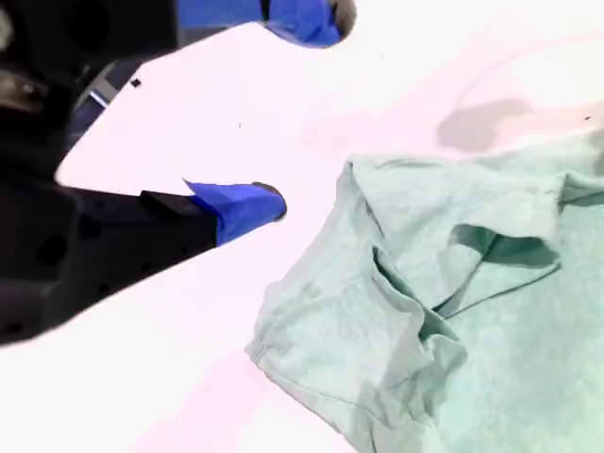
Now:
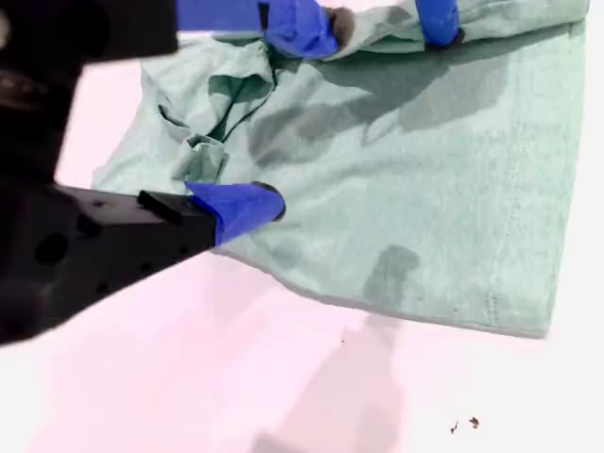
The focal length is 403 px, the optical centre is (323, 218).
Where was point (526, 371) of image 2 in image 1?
out of view
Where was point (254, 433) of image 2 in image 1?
out of view
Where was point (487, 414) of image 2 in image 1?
out of view
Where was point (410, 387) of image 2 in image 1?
out of view
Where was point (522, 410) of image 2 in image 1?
out of view
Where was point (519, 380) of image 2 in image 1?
out of view
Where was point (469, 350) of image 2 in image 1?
out of view
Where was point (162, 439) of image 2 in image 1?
out of view
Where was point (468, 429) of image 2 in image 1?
out of view
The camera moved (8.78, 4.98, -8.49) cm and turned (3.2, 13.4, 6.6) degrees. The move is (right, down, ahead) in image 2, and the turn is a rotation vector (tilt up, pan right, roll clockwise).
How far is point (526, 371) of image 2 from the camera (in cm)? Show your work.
In image 1: out of view, so can't triangulate
Depth by eye ≈ 13.5 cm
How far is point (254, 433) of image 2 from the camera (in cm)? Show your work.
In image 1: out of view, so can't triangulate
Depth by eye ≈ 18.0 cm
